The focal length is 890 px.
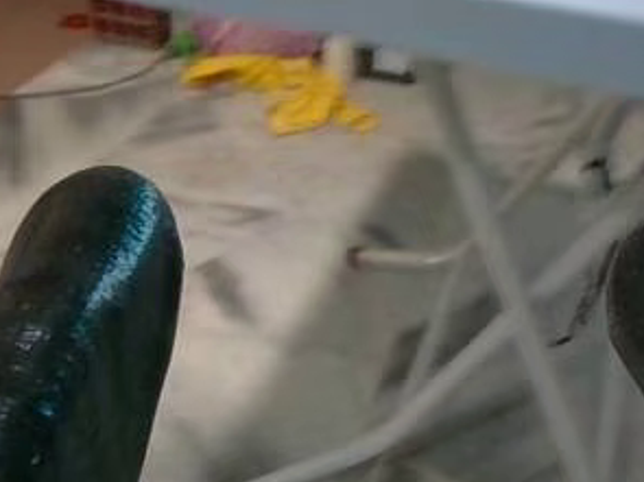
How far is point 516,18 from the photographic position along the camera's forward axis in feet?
1.39

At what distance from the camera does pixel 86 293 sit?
78mm

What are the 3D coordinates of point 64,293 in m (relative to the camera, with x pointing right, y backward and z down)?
(-0.022, -0.077, 0.004)

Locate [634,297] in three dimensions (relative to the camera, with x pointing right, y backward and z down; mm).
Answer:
(36, -102, 7)

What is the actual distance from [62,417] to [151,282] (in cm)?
2.8

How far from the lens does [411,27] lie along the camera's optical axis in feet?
1.47

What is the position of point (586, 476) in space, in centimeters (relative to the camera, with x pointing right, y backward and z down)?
(25.6, -85.6, 22.8)

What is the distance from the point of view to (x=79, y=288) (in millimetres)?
78

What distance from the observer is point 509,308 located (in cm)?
78.1

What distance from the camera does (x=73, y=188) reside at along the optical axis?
0.10 m

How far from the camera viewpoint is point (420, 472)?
105.8 cm

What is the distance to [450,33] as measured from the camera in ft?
1.45

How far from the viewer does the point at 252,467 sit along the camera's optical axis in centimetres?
106.3
